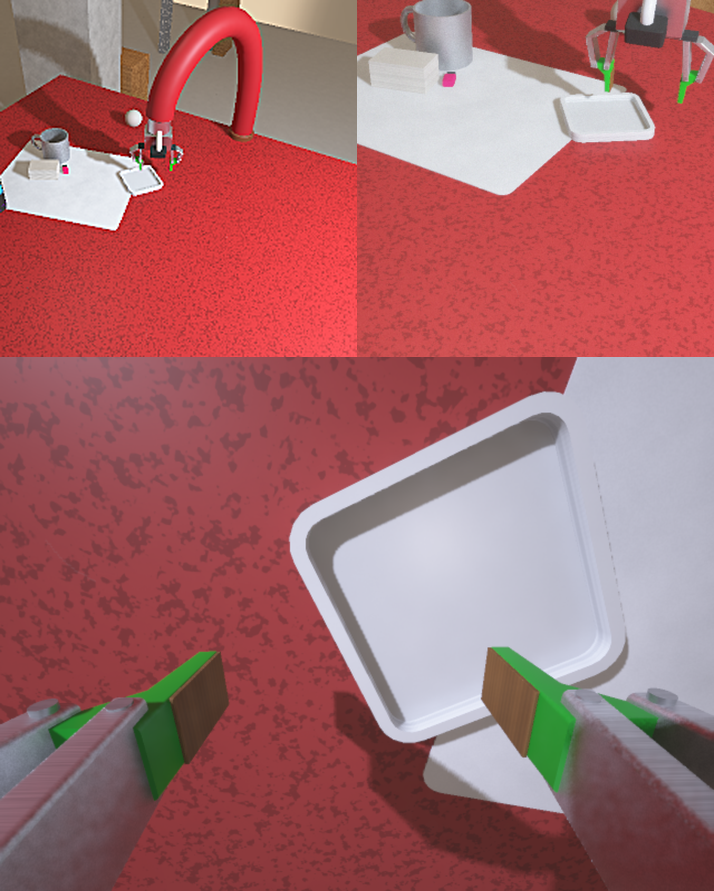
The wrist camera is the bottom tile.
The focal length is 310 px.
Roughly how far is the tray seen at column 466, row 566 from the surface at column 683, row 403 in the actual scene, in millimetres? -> It comes to 87 millimetres.
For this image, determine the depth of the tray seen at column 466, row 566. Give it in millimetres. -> That's 117 millimetres.
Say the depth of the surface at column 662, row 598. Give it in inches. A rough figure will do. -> About 5 inches.
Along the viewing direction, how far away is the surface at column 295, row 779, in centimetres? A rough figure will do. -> About 15 centimetres from the camera.
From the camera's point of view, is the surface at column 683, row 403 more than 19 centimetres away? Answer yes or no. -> No
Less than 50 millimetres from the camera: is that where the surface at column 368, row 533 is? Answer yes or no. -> No
